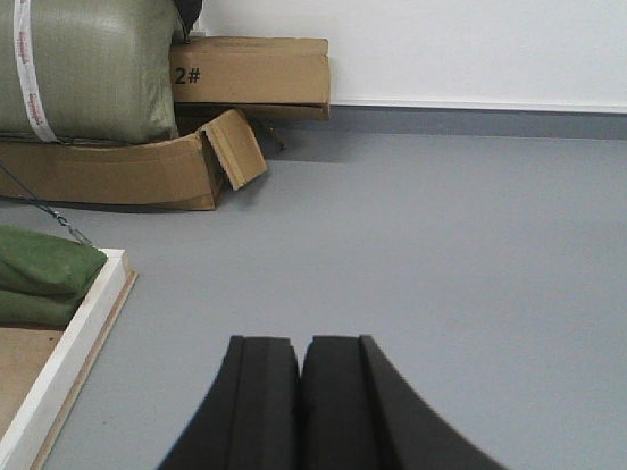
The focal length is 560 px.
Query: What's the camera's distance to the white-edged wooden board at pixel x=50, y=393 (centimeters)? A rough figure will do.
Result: 110 centimeters
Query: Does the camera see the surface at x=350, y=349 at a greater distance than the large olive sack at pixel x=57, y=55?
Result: Nope
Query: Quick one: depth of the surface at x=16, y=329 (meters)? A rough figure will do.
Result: 1.31 meters
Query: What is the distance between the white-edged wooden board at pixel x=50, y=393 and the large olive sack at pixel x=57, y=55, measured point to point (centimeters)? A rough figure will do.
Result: 87 centimeters
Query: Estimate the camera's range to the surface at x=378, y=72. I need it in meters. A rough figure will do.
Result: 1.98 meters
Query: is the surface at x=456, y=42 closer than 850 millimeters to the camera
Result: Nope
